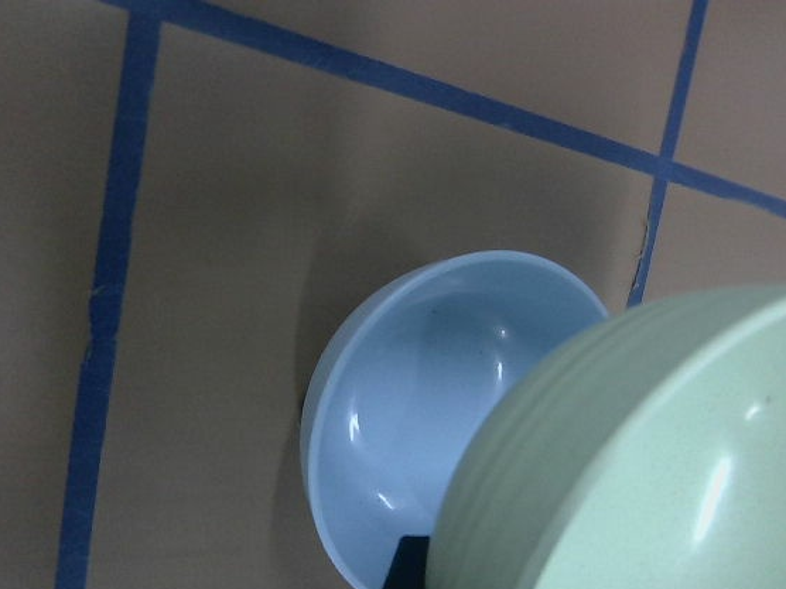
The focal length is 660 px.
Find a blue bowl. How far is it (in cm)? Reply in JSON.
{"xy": [423, 425], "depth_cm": 27.8}
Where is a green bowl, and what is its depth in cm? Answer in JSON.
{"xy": [677, 495], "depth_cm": 15.9}
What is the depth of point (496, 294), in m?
0.26
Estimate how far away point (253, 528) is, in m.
0.26
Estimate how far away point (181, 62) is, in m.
0.22
